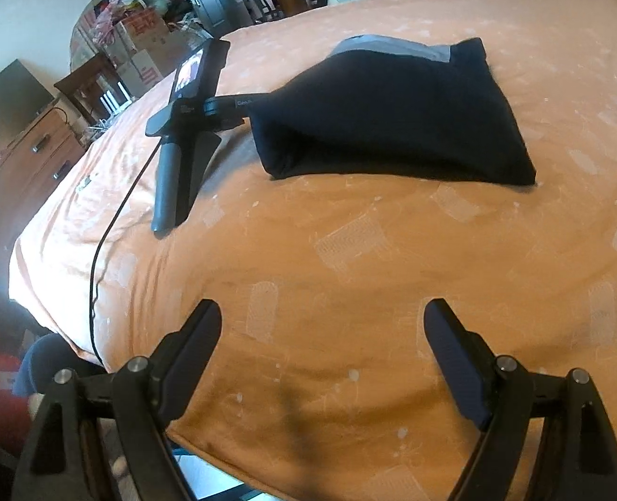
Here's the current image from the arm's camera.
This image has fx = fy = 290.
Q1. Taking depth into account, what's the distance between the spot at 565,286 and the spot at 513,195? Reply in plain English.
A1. The direct distance between the spot at 565,286 and the spot at 513,195 works out to 0.079 meters.

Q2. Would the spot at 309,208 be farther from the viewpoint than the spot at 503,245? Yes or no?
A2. Yes

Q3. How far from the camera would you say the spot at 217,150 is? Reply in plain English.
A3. Seen from the camera, the spot at 217,150 lies at a depth of 0.347 meters.

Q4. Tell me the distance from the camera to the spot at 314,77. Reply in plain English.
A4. Seen from the camera, the spot at 314,77 lies at a depth of 0.262 meters.

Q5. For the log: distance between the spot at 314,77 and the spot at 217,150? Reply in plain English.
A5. The distance of the spot at 314,77 from the spot at 217,150 is about 0.157 meters.

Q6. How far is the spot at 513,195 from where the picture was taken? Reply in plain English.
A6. From where the picture was taken, the spot at 513,195 is about 0.168 meters away.

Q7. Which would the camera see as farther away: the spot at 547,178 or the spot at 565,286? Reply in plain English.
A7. Of the spot at 547,178 and the spot at 565,286, the one with the larger depth is the spot at 547,178.

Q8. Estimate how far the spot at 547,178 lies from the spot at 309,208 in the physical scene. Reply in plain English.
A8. A string stretched from the spot at 309,208 to the spot at 547,178 would measure 0.195 meters.

